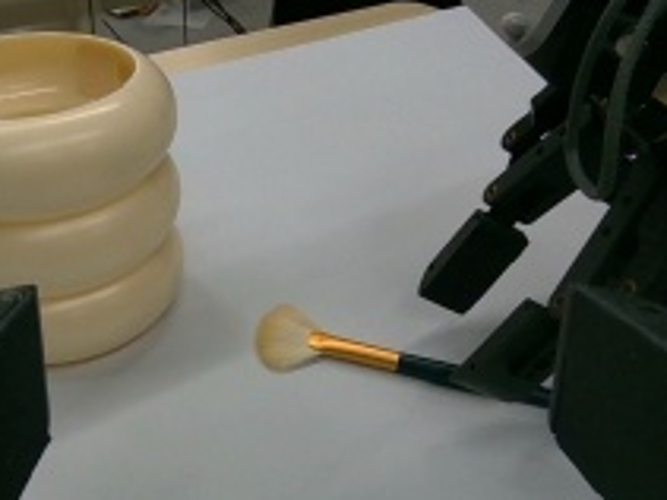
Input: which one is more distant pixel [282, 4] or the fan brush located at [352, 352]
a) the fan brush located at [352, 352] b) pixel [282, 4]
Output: b
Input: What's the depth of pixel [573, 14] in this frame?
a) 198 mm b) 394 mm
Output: a
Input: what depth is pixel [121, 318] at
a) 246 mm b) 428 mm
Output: a
